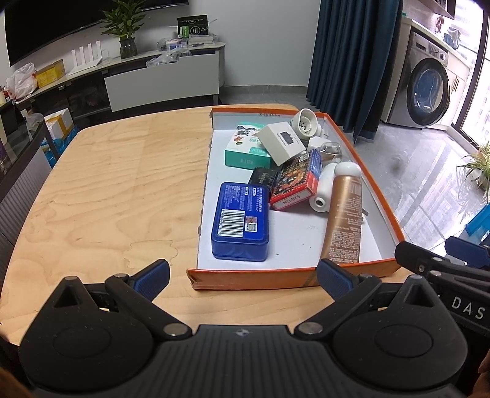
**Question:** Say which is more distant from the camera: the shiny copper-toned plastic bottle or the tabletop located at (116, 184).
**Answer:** the tabletop

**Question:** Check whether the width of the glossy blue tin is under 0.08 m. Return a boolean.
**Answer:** true

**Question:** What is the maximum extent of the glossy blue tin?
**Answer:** 0.091 m

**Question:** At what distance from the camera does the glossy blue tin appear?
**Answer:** 0.237 m

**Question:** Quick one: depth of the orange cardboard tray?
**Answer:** 0.205 m

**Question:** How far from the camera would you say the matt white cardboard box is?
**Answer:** 0.305 m

